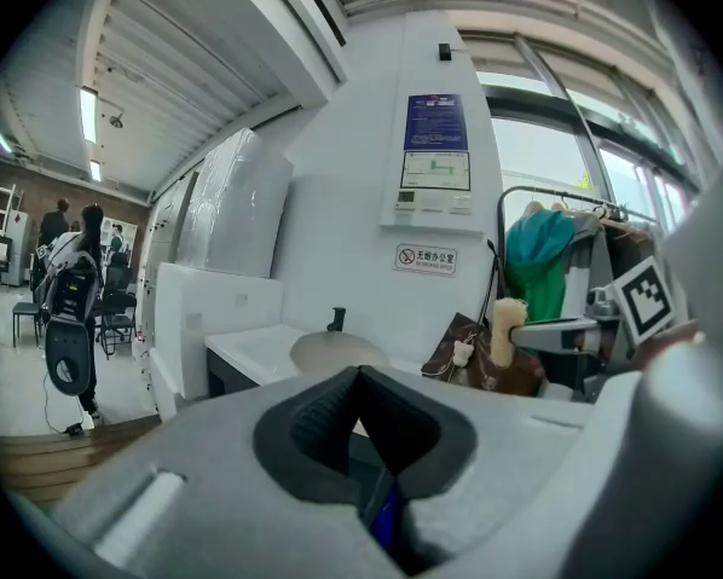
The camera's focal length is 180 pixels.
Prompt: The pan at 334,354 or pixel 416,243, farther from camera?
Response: pixel 416,243

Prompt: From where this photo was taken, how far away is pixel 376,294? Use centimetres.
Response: 78.6

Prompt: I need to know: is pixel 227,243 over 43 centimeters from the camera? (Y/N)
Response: Y

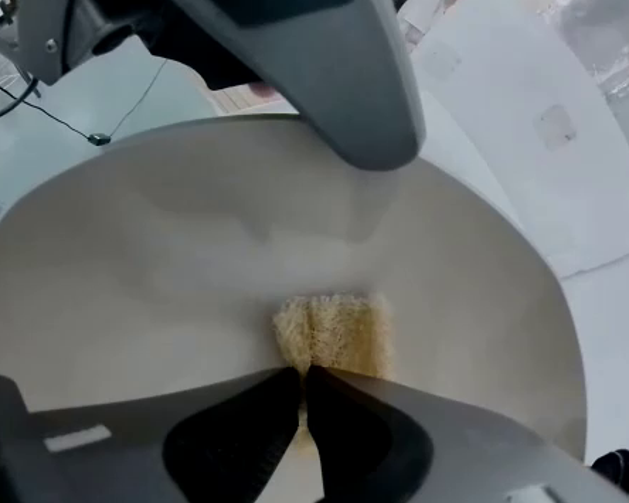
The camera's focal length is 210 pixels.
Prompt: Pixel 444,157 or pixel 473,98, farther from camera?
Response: pixel 473,98

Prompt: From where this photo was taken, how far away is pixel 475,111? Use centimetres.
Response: 27.6

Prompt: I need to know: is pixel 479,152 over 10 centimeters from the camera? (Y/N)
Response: Y

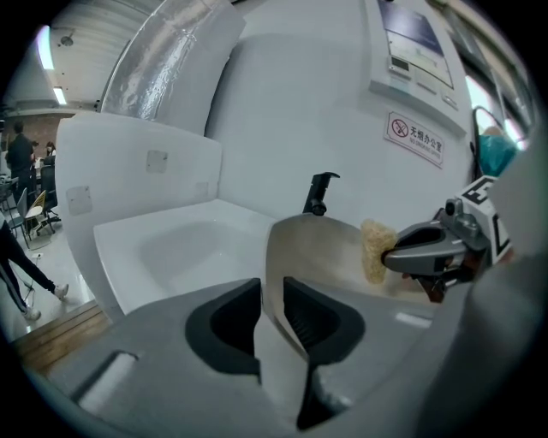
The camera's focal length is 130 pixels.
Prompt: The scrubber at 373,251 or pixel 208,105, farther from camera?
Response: pixel 208,105

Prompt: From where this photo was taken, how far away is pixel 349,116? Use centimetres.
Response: 31.7

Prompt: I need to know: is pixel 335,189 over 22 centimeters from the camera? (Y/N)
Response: Y

